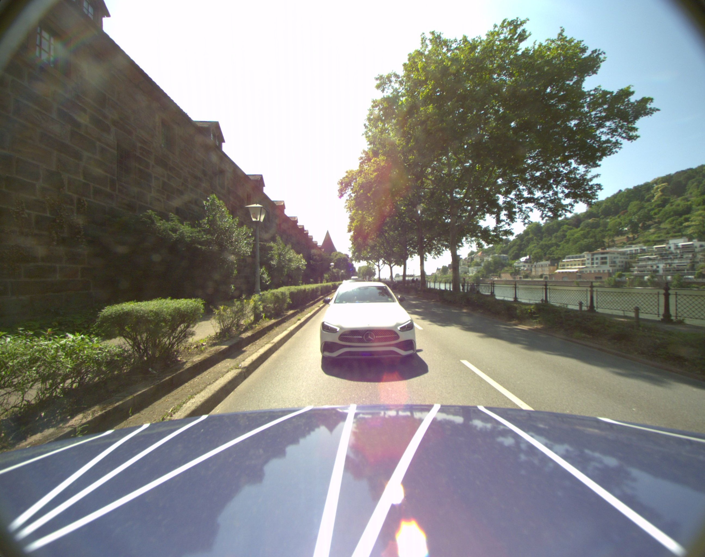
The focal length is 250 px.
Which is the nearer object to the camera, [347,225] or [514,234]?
[514,234]

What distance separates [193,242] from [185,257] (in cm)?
71

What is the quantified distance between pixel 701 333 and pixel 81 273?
58.5 feet

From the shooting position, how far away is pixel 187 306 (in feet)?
31.4

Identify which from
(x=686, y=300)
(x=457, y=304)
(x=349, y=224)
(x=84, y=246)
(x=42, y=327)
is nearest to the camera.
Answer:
(x=42, y=327)

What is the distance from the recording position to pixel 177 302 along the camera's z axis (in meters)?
9.30

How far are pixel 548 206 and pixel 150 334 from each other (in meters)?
22.9

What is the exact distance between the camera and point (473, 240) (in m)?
31.9

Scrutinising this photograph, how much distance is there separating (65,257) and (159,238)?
7.09 ft

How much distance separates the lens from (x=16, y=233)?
5.69m

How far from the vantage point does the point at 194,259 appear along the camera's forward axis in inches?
380

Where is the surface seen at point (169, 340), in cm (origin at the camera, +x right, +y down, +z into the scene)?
(-241, 77, 323)

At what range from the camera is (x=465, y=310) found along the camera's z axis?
12968 mm

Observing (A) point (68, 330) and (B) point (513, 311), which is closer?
(A) point (68, 330)

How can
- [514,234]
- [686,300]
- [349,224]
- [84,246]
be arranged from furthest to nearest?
[349,224]
[514,234]
[686,300]
[84,246]

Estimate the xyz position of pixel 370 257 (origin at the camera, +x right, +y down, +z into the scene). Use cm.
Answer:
(468, -686, 7215)

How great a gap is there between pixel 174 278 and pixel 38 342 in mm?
3896

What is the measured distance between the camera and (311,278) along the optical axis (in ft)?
138

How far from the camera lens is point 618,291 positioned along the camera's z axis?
945 centimetres

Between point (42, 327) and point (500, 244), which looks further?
point (500, 244)

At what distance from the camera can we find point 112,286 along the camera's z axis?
25.4 ft

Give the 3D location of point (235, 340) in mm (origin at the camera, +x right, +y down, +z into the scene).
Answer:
(-2552, 1281, 5325)

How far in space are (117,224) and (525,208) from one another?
80.1 ft
